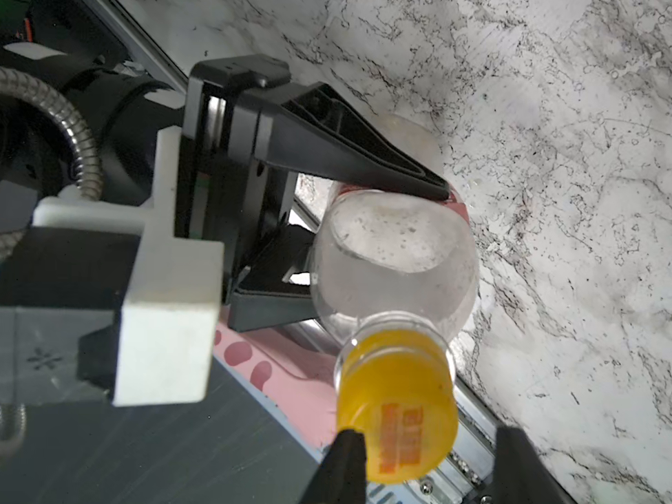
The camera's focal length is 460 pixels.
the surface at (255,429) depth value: 40.9 cm.
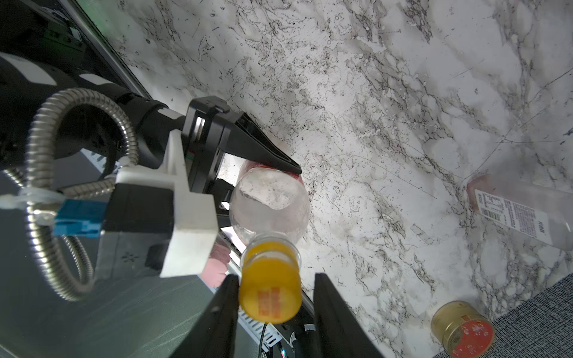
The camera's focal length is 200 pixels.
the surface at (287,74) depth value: 29.3 cm.
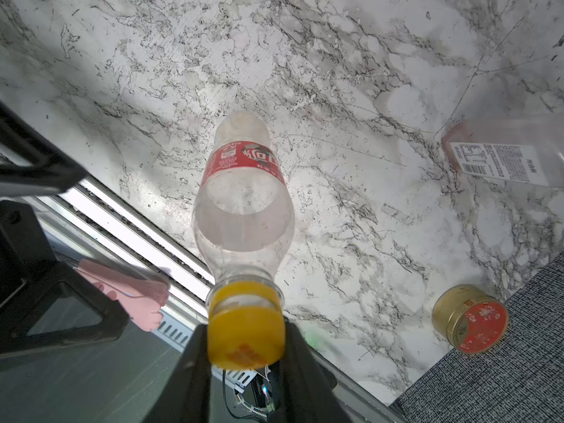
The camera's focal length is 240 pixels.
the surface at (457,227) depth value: 41.2 cm.
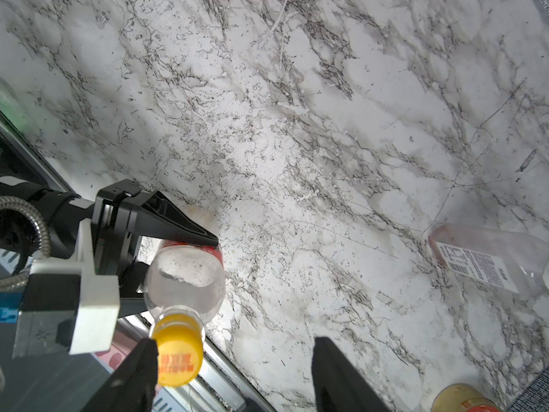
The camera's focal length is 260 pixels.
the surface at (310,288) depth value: 40.3 cm.
